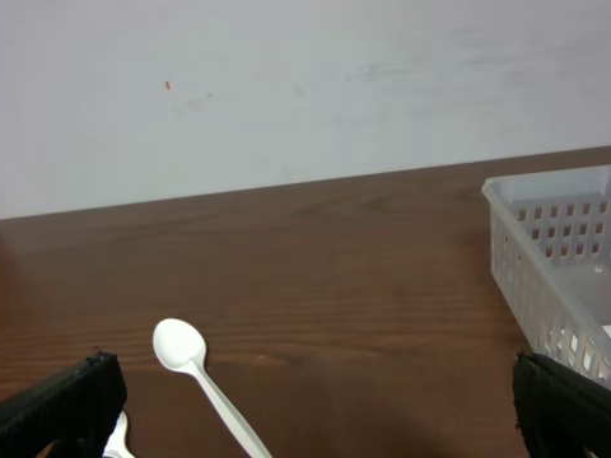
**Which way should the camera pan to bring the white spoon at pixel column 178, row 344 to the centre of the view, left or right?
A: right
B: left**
B: left

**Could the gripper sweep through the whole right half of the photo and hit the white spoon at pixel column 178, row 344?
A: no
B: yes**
A: no

